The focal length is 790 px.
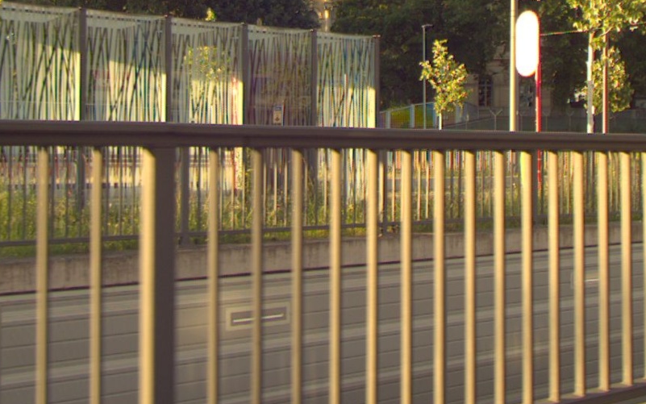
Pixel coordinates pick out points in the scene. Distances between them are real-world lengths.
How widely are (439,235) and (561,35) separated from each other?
47.4m

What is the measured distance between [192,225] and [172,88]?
3515 millimetres

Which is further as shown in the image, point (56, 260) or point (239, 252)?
point (239, 252)

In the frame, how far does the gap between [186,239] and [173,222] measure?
488 mm

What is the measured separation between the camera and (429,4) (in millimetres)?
58852

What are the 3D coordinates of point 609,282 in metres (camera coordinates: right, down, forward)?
(3.82, 1.02, 11.16)

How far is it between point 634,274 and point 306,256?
5.46 meters

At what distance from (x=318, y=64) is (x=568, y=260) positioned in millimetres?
4475

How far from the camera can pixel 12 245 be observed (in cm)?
706

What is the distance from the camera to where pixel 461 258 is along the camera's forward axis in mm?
9564

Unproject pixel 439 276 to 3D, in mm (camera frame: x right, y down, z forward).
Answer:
(1326, 827, 9464)

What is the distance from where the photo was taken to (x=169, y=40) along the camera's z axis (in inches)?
418

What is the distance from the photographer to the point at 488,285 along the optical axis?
32.4ft

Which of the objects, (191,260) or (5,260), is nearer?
(5,260)

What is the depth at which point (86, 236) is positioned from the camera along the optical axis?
7607 mm

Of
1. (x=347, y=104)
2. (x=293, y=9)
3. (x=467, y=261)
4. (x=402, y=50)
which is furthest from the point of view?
(x=402, y=50)

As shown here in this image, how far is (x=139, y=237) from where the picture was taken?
25.7 ft

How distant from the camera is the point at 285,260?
825cm

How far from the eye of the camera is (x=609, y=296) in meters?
11.2

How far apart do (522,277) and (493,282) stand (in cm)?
58

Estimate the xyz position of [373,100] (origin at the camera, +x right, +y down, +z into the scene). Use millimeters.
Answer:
(791, -1564, 12681)

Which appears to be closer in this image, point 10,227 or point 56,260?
point 56,260

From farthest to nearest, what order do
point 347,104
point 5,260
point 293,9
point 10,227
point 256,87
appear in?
point 293,9, point 347,104, point 256,87, point 10,227, point 5,260
